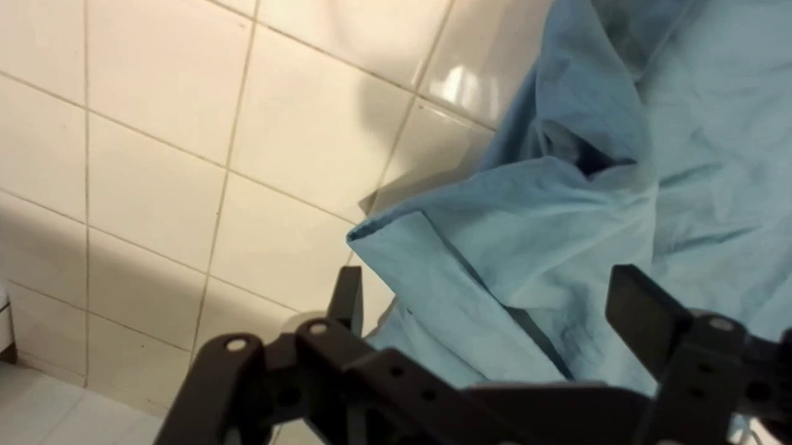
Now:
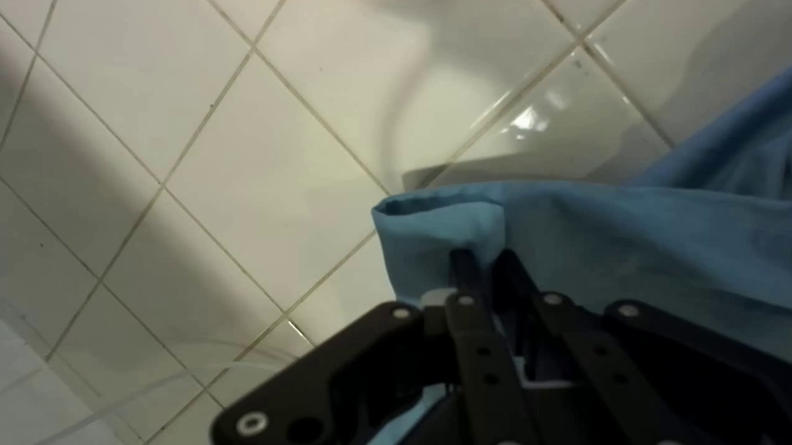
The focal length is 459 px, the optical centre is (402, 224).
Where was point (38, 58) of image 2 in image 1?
[90, 228]
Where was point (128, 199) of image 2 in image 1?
[188, 292]
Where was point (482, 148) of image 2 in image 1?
[391, 174]
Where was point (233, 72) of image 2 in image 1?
[221, 188]
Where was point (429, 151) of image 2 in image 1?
[363, 187]
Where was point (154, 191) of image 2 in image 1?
[204, 280]
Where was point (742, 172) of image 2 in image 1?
[532, 136]
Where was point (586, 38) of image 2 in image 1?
[419, 91]
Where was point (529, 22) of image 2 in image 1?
[383, 95]
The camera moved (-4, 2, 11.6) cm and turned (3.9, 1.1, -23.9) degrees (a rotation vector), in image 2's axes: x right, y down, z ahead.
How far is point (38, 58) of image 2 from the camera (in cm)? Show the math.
Same point in image 1: (90, 228)
Lens distortion: small
Without the rotation = (90, 228) rotated by (-3.9, -1.1, 23.9) degrees = (98, 129)
Parallax in y = 129 − 58 = 71 px
Pixels from centre = 129 − 224 = -95 px
Depth = (focal length × move down − pixels from centre × move ahead) ÷ parallax = (459 × 2 − (-95) × 11.6) ÷ 71 = (918 − (-1102)) ÷ 71 = 2020 ÷ 71 = 28.5 cm
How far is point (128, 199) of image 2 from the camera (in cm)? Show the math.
Same point in image 1: (188, 292)
Lens distortion: small
Without the rotation = (188, 292) rotated by (-3.9, -1.1, 23.9) degrees = (160, 228)
Parallax in x = 160 − 128 = 32 px
Pixels from centre = 160 − 402 = -242 px
Depth = (focal length × move right − pixels from centre × move ahead) ÷ parallax = (459 × (-4) − (-242) × 11.6) ÷ 32 = (-1836 − (-2807.2)) ÷ 32 = 971.2 ÷ 32 = 30.4 cm
